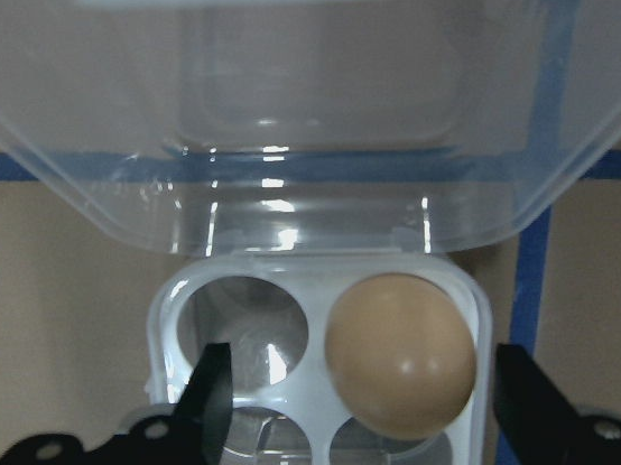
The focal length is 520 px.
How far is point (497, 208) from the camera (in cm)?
17.6
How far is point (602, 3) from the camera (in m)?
0.157
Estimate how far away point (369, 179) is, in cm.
17.1
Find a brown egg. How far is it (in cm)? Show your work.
Position in the image: (400, 353)
Opposite edges: (366, 280), (436, 433)
Size in pixels = √((436 - 366)² + (433 - 280)²) = 168 px
True size ≈ 4.3 cm
Distance = focal length · true size / size in pixels = 520 · 4.3 / 168 = 13.3 cm
